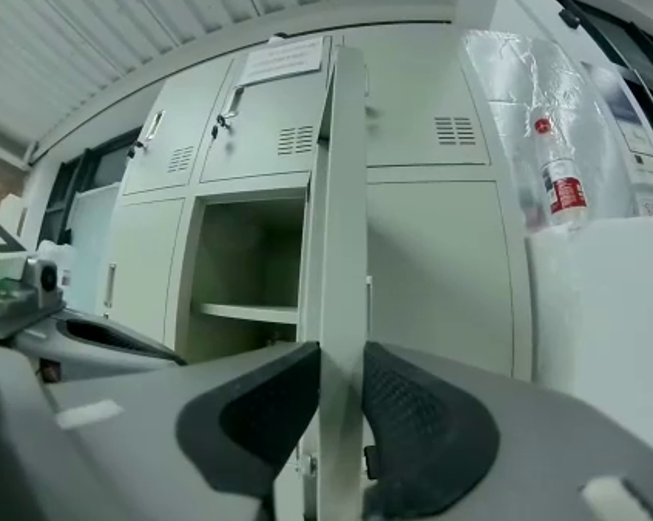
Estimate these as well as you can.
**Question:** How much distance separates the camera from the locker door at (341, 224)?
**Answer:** 4.5 in

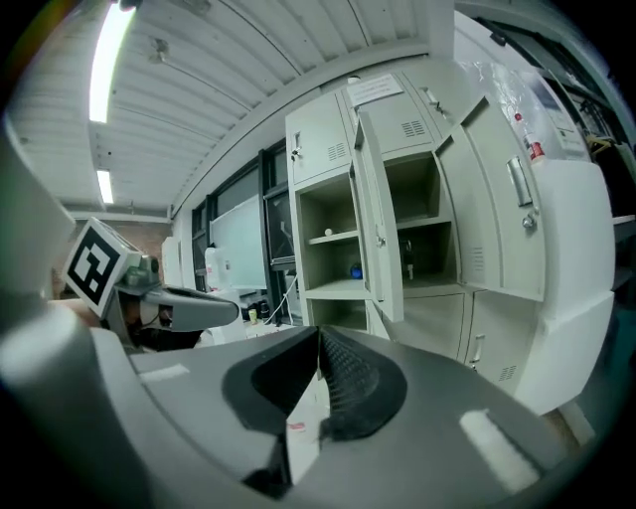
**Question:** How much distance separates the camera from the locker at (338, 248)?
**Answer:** 37.0 in

